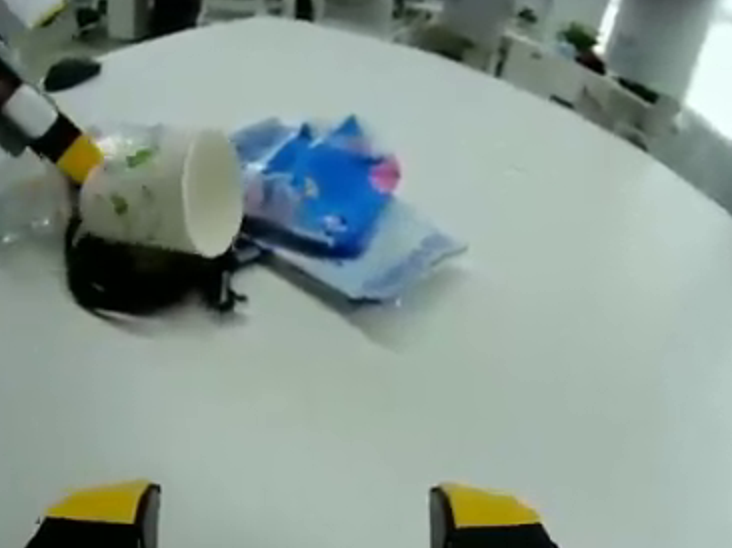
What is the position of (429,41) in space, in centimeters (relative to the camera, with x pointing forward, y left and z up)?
(254.3, -48.8, 156.1)

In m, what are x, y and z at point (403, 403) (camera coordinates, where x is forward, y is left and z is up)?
(0.217, -0.021, -0.068)

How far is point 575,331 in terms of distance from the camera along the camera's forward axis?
0.299m

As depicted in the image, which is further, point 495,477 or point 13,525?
point 495,477

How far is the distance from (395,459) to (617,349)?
220 millimetres

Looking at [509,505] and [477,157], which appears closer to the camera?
[509,505]

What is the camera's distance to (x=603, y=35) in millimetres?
4360

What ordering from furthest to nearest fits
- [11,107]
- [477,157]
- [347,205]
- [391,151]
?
[477,157] > [391,151] > [347,205] > [11,107]

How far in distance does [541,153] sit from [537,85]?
269.4cm

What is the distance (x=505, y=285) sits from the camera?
12.43 inches

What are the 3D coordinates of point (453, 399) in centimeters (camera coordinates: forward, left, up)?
(22.7, -5.0, -6.9)

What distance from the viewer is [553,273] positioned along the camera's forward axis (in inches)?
13.69

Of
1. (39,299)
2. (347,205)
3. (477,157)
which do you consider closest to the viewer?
(39,299)

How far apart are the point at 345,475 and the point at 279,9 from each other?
3.457m

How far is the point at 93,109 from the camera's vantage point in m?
0.398

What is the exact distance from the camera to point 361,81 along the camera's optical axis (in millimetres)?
632

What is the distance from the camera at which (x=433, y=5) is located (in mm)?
2876

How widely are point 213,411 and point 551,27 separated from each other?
19.943 ft

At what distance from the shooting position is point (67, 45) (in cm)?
279.8

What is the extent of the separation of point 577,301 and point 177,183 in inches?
12.32

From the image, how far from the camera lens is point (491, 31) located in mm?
2379

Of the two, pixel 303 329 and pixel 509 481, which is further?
pixel 303 329

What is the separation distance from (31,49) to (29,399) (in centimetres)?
446.0
